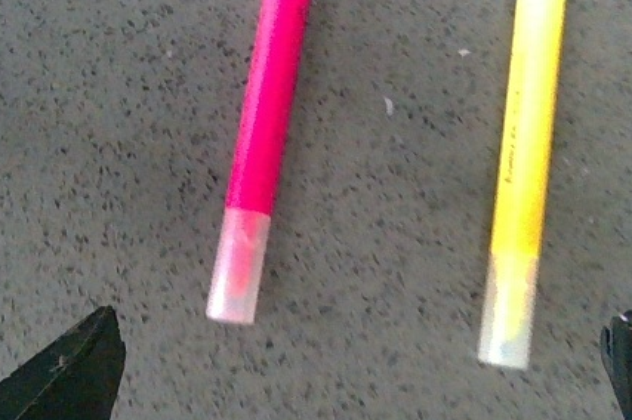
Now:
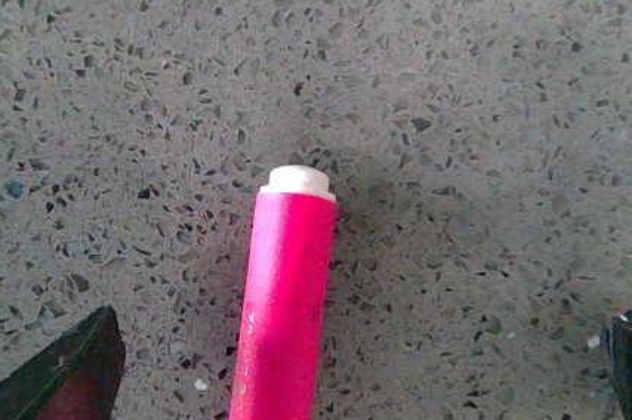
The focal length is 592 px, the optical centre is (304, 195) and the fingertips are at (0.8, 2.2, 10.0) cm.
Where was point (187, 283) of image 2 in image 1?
[229, 11]
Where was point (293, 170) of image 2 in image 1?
out of view
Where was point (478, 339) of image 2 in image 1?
[395, 47]
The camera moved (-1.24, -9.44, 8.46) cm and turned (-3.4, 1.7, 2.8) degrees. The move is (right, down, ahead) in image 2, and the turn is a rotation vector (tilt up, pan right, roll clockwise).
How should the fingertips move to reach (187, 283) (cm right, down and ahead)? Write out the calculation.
In image 1: (229, 11)
Lens distortion: small
Without the rotation = (229, 11) rotated by (3.4, -1.7, -2.8) degrees = (199, -25)
Disparity in y = -25 − 283 = -308 px
Pixels from centre = -25 − 195 = -220 px
Depth = (focal length × move down − pixels from centre × move ahead) / disparity = (592 × (-9.44) − (-220) × 8.46) / (-308) = (-5588.48 − (-1861.2)) / (-308) = -3727.28 / (-308) = 12.1 cm
Right of the camera = (x − centre x) × depth / focal length = (187 − 304) × 12.1 / 592 = -2.4 cm
Down from the camera = (y − centre y) × depth / focal length = (283 − 195) × 12.1 / 592 = 1.8 cm
Offset = (right, down, depth) − fingertips = (-2.4, 1.8, 12.1) − (0.8, 2.2, 10.0) = (-3.2, -0.4, 2.1) cm
Between the fingers? no
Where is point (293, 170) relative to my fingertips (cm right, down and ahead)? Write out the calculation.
In image 1: out of view, so can't triangulate
Estimated depth ≈ 11.2 cm
Right of the camera = (x − centre x) × depth / focal length = (293 − 304) × 11.2 / 592 = -0.2 cm
Down from the camera = (y − centre y) × depth / focal length = (170 − 195) × 11.2 / 592 = -0.5 cm
Offset = (right, down, depth) − fingertips = (-0.2, -0.5, 11.2) − (0.8, 2.2, 10.0) = (-1.0, -2.7, 1.2) cm
Between the fingers? no
